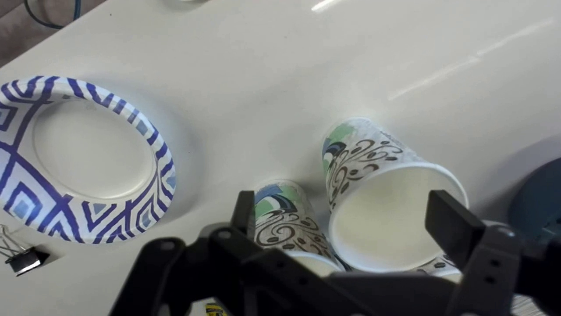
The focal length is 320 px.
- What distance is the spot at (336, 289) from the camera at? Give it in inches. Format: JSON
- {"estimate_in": 3.1}
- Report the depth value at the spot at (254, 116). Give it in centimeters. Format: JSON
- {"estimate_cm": 28.0}
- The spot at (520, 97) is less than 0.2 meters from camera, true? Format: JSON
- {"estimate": false}
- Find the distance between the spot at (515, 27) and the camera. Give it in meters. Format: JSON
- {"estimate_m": 0.260}
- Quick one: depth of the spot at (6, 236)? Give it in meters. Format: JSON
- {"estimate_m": 0.320}
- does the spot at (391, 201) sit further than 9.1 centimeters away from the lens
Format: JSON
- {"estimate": true}
